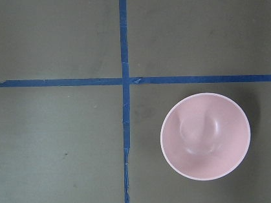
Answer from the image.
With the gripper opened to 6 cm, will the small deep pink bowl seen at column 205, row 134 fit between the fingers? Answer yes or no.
no
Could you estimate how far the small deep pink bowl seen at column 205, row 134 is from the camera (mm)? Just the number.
446
